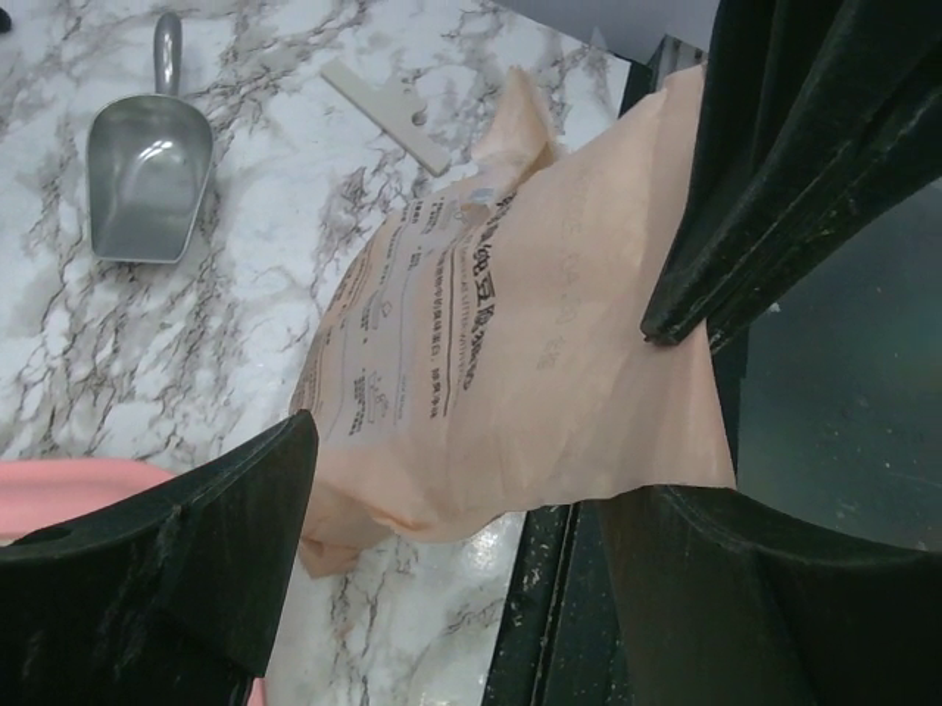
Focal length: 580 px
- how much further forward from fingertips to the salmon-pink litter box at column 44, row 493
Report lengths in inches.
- Estimated 1.2 inches.
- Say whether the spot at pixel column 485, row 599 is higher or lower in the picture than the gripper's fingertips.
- In the picture, the spot at pixel column 485, row 599 appears lower than the gripper's fingertips.
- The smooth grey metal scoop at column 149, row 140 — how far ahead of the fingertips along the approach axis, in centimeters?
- 32.3 centimeters forward.
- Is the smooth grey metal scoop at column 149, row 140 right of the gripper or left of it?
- My answer: left.
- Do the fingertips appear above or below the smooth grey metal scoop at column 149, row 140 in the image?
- In the image, the fingertips are below the smooth grey metal scoop at column 149, row 140.
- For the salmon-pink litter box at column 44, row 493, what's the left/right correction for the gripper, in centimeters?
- About 17.7 centimeters left.
